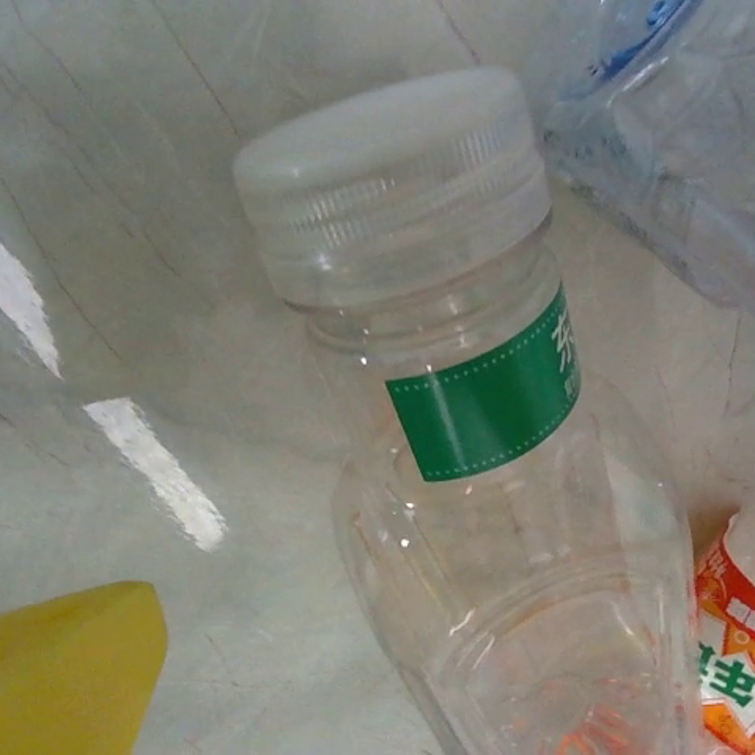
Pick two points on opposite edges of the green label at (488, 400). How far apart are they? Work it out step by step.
Real size ≈ 2.8 cm
Opposite edges: (409, 443), (574, 354)
Apparent size = sqrt((574 - 409)^2 + (443 - 354)^2) = 187 px
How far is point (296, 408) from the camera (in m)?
0.130
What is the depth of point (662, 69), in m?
0.120
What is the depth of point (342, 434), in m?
0.136
